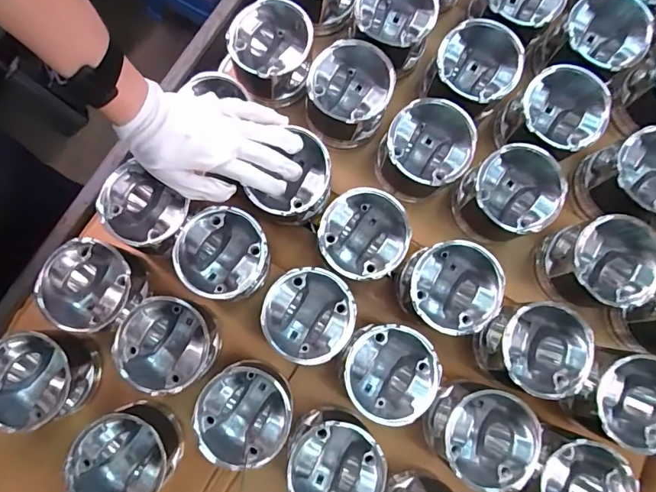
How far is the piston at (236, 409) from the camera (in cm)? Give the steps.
Edge pixels: (243, 360), (243, 470)
Actual size: about 11.6 cm
Apparent size = 470 - 360 = 110 px
Focal length: about 440 px
Distance = focal length * actual size / apparent size = 440 * 11.6 / 110 = 46.4 cm
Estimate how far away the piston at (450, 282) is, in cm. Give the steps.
Edge pixels: (396, 288), (505, 288)
Actual size: about 11.7 cm
Apparent size = 505 - 396 = 109 px
Distance = focal length * actual size / apparent size = 440 * 11.7 / 109 = 47.2 cm
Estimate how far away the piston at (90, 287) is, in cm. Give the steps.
Edge pixels: (33, 287), (148, 287)
Actual size: about 12.5 cm
Apparent size = 148 - 33 = 115 px
Distance = focal length * actual size / apparent size = 440 * 12.5 / 115 = 47.8 cm
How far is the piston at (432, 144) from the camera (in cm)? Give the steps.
Edge pixels: (423, 98), (423, 199)
Actual size: about 11.6 cm
Apparent size = 199 - 98 = 101 px
Distance = focal length * actual size / apparent size = 440 * 11.6 / 101 = 50.5 cm
